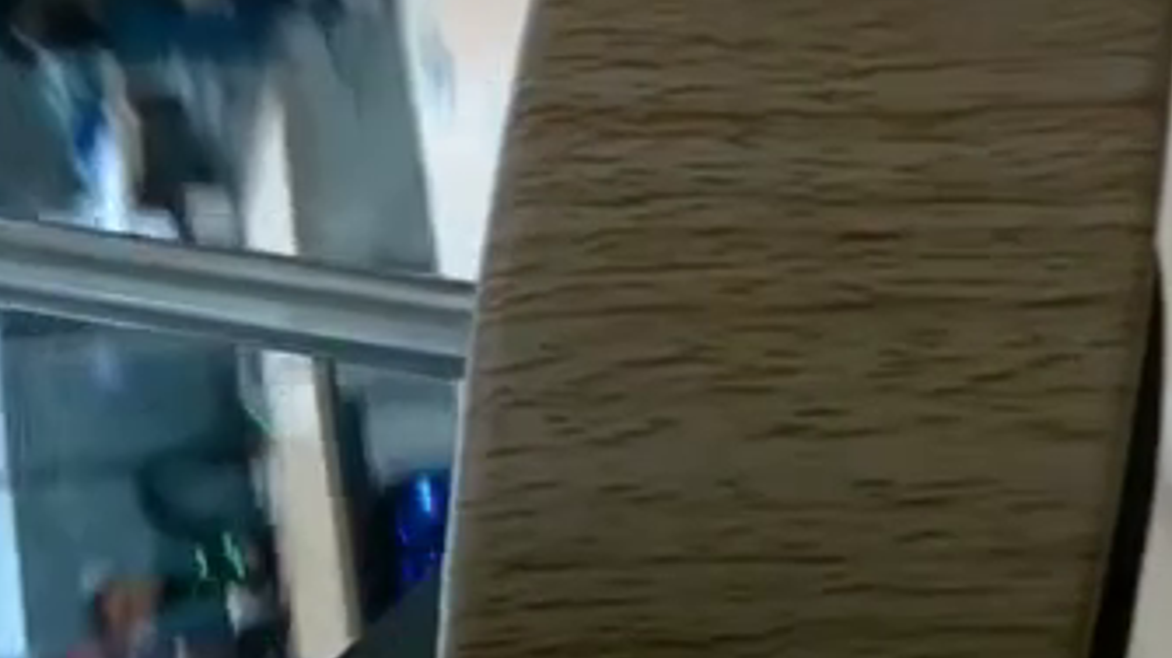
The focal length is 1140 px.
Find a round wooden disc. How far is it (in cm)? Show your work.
Location: (816, 278)
Edges: (479, 330), (1124, 418)
Size in pixels = sqrt((1124 - 479)**2 + (418 - 330)**2) = 651 px
True size ~ 3.6 cm
Depth = focal length * true size / size in pixels = 1140 * 3.6 / 651 = 6.3 cm
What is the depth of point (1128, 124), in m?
0.062
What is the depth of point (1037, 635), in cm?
6.1
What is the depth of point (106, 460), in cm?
377.6
